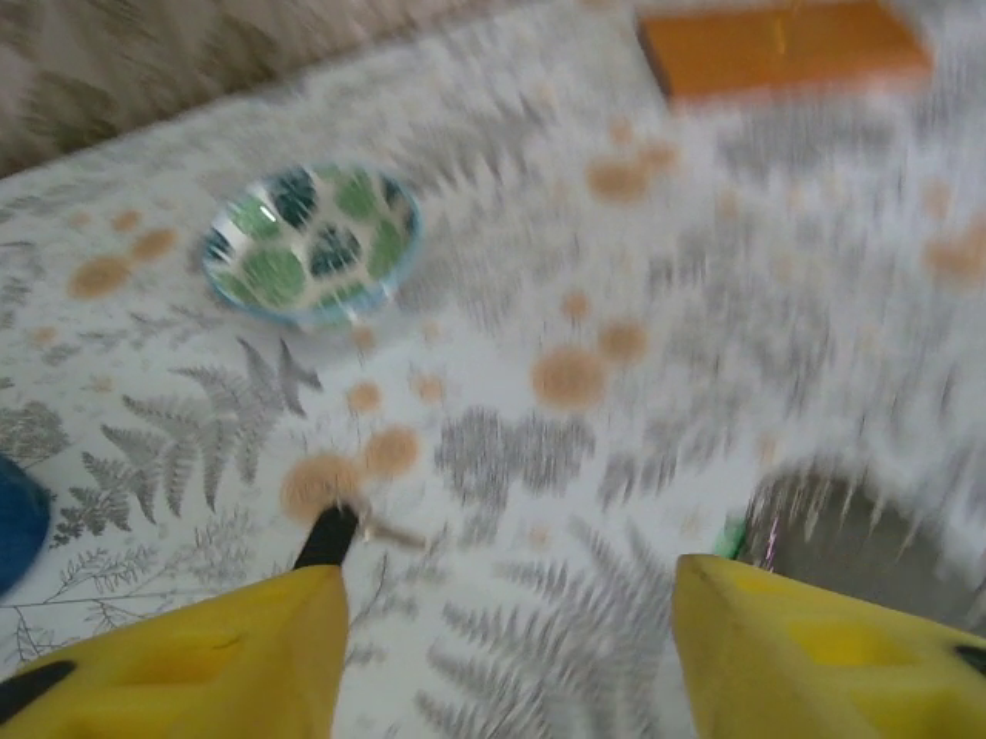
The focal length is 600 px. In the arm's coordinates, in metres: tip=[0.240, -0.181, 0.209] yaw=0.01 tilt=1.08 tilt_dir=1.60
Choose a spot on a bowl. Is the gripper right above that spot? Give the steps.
Bowl: pixel (313, 247)
Spot straight below the gripper: (528, 720)
Error right in the picture ≈ -0.129 m
Error up in the picture ≈ 0.267 m
Picture right, in the arm's axes = (cos(yaw), sin(yaw)) = (cos(0.01), sin(0.01)) = (1.000, 0.010)
Picture up, in the arm's axes = (-sin(yaw), cos(yaw)) = (-0.010, 1.000)
Move = error right × picture right + error up × picture up = -0.129 × (1.000, 0.010) + 0.267 × (-0.010, 1.000) = (-0.132, 0.266) m
Target = tip + move = (0.240, -0.181) + (-0.132, 0.266) = (0.108, 0.085) m
Length of the move = √((-0.132)² + 0.266²) = 0.297 m
Lined up (within 0.02 m)? 0.297 ≥ 0.02, so no
